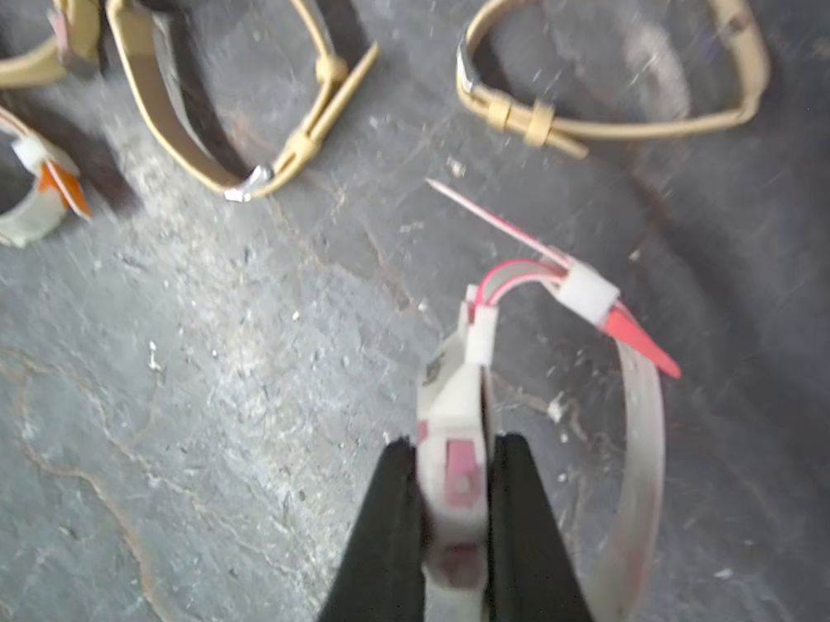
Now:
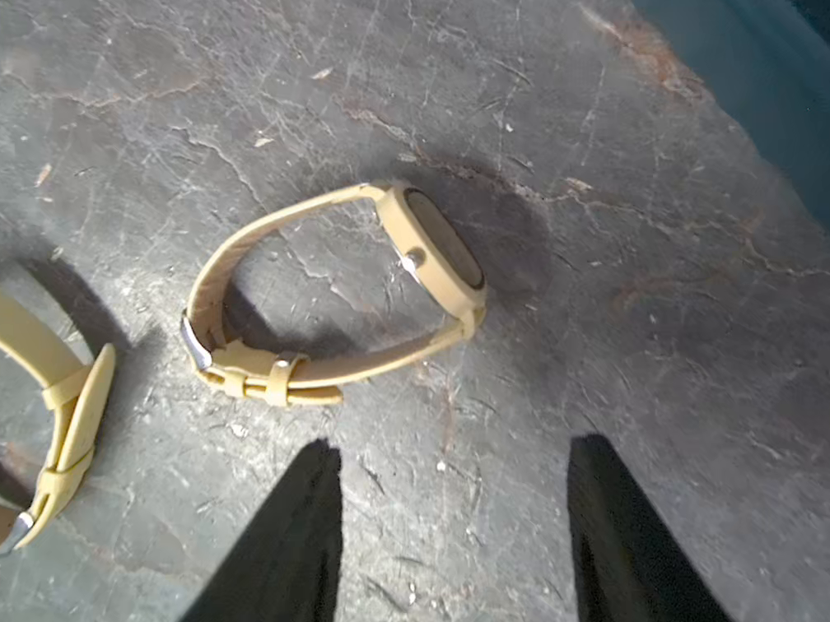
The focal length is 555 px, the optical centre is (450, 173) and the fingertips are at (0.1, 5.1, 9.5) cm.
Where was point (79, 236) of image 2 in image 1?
out of view
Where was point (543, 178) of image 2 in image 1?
[797, 32]
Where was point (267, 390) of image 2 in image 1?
[530, 123]
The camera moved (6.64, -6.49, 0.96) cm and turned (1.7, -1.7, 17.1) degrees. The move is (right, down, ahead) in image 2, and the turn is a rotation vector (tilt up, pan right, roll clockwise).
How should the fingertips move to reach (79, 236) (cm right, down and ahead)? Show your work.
Same point in image 1: out of view, so can't triangulate
Depth ≈ 16.1 cm
Right of the camera = (x − centre x) × depth ÷ focal length = (79 − 450) × 16.1 ÷ 555 = -10.8 cm
Down from the camera = (y − centre y) × depth ÷ focal length = (236 − 173) × 16.1 ÷ 555 = 1.8 cm
From the fingertips = (right, down, depth) − fingertips = (-10.8, 1.8, 16.1) − (0.1, 5.1, 9.5) = (-10.9, -3.3, 6.6) cm
If I closed now, would that point be between the fingertips? no
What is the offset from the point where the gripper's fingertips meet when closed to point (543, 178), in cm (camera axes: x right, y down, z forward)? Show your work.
Same point in image 1: (797, 32)
Lens distortion: small
With the camera's turn undone = (797, 32) rotated by (-1.7, 1.7, -17.1) degrees = (761, -52)
Shift in y = -52 − 178 = -230 px
Pixels from centre = -52 − 173 = -225 px
Depth = (focal length × move down − pixels from centre × move ahead) ÷ shift = (555 × (-6.49) − (-225) × 0.96) ÷ (-230) = (-3601.95 − (-216)) ÷ (-230) = -3385.95 ÷ (-230) = 14.7 cm
Right of the camera = (x − centre x) × depth ÷ focal length = (543 − 450) × 14.7 ÷ 555 = 2.5 cm
Down from the camera = (y − centre y) × depth ÷ focal length = (178 − 173) × 14.7 ÷ 555 = 0.1 cm
From the fingertips = (right, down, depth) − fingertips = (2.5, 0.1, 14.7) − (0.1, 5.1, 9.5) = (2.4, -5.0, 5.2) cm
If I closed now, would that point be between the fingertips? no
